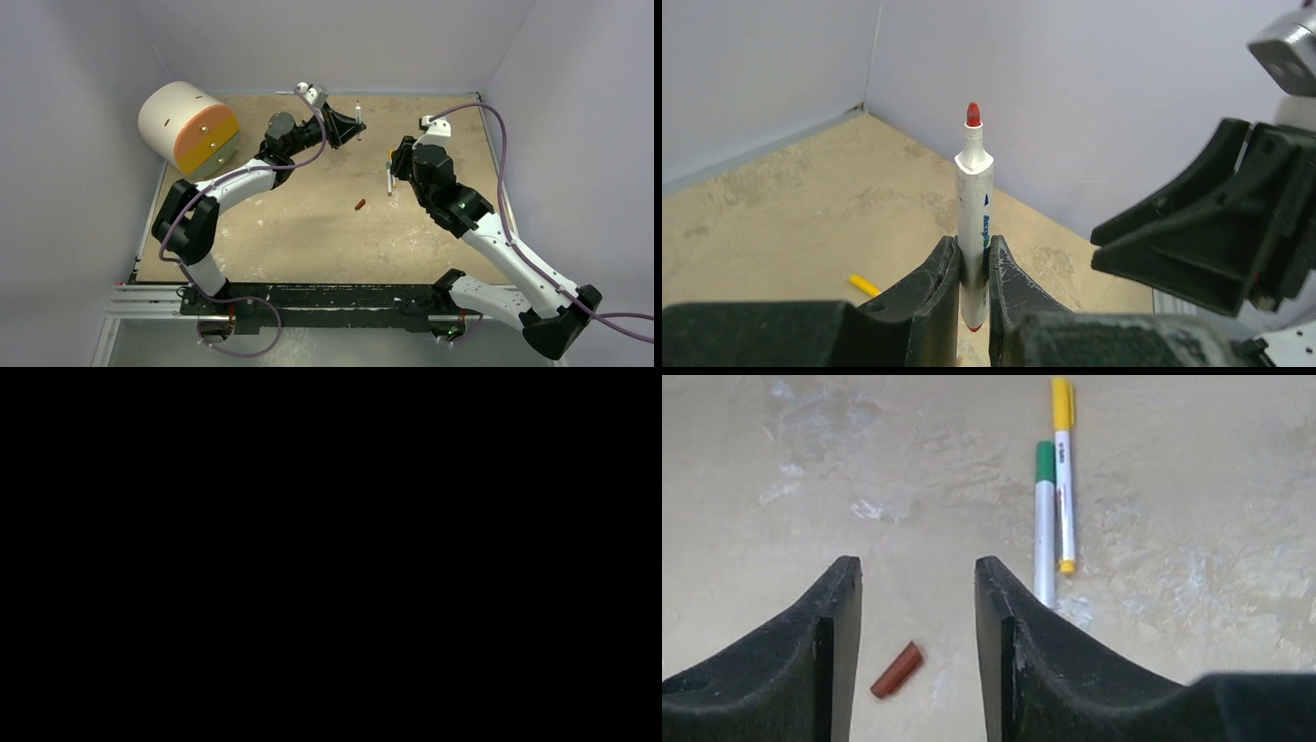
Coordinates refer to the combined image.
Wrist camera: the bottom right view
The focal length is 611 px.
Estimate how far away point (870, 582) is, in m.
0.429
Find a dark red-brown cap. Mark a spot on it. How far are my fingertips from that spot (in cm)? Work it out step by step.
Where the fingertips would meet: pixel (917, 569), depth ≈ 15.0 cm
Dark red-brown cap: pixel (896, 669), depth ≈ 39.7 cm
Forward = object depth - fingertip depth = 39.7 - 15.0 = 24.7 cm
Right of the fingertips ≈ -1.6 cm
Down from the fingertips ≈ 9.2 cm
Total distance = √(forward² + right² + down²) = √(24.7² + (-1.6)² + 9.2²) = 26.4 cm
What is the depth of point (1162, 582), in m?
0.388
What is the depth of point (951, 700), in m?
0.393
